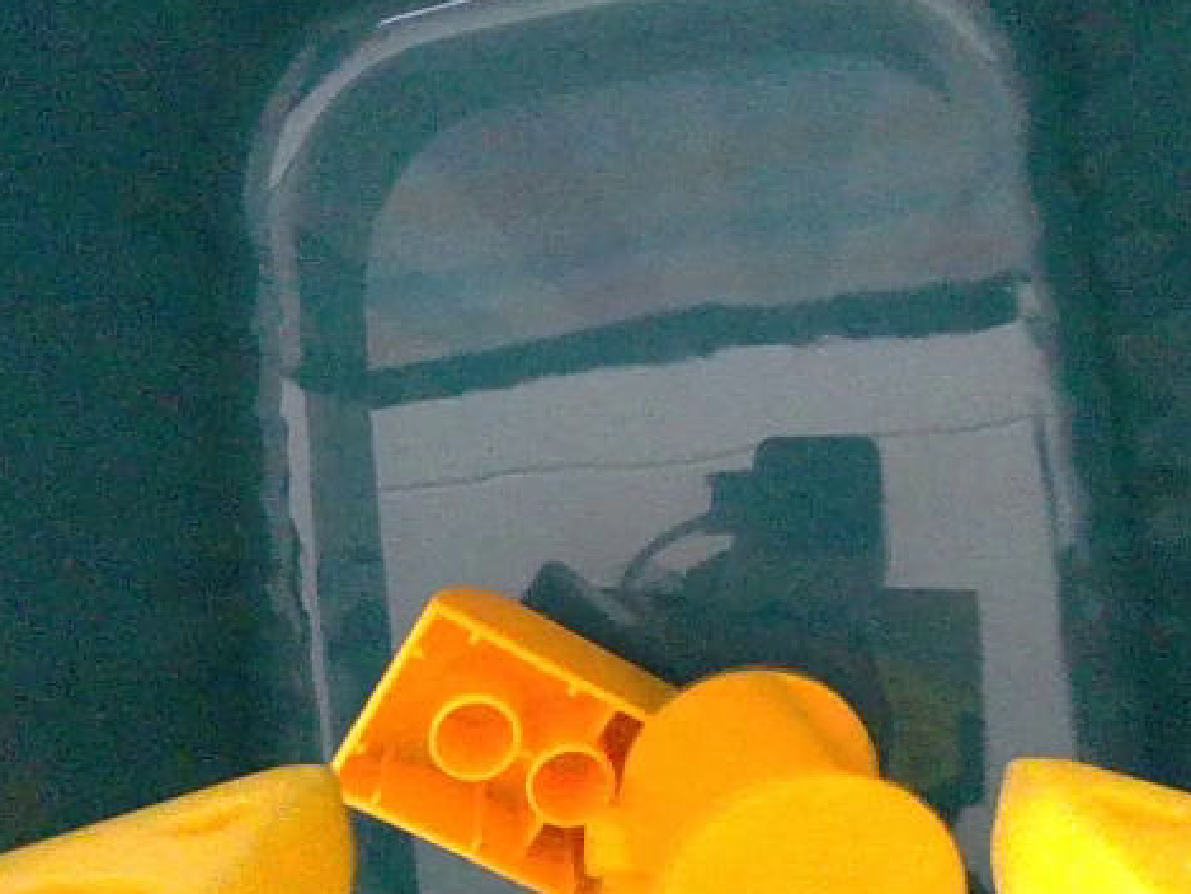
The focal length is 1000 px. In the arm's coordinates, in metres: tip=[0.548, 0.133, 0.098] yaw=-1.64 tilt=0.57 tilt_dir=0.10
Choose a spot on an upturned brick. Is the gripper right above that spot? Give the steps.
Upturned brick: pixel (501, 727)
Going straight down, the gripper lands at: (697, 743)
Error right in the picture: about -0.029 m
Error up in the picture: about 0.000 m
Picture right, in the arm's axes = (cos(yaw), sin(yaw)) = (cos(-1.64), sin(-1.64)) = (-0.069, -0.998)
Picture up, in the arm's axes = (-sin(yaw), cos(yaw)) = (0.998, -0.069)
Move = error right * picture right + error up * picture up = -0.029 * (-0.069, -0.998) + 0.000 * (0.998, -0.069) = (0.002, 0.029) m
New position = tip + move = (0.548, 0.133) + (0.002, 0.029) = (0.550, 0.162) m
Length of the move = sqrt(0.002^2 + 0.029^2) = 0.029 m
Lined up (within 0.02 m)? 0.029 >= 0.02, so no
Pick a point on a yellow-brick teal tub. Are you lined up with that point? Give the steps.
Yellow-brick teal tub: pixel (82, 336)
Going straight down, the gripper lands at: (697, 743)
Error right in the picture: about -0.089 m
Error up in the picture: about 0.056 m
Picture right, in the arm's axes = (cos(yaw), sin(yaw)) = (cos(-1.64), sin(-1.64)) = (-0.069, -0.998)
Picture up, in the arm's axes = (-sin(yaw), cos(yaw)) = (0.998, -0.069)
Move = error right * picture right + error up * picture up = -0.089 * (-0.069, -0.998) + 0.056 * (0.998, -0.069) = (0.062, 0.085) m
New position = tip + move = (0.548, 0.133) + (0.062, 0.085) = (0.610, 0.218) m
Length of the move = sqrt(0.062^2 + 0.085^2) = 0.105 m
Lined up (within 0.02 m)? 0.105 >= 0.02, so no
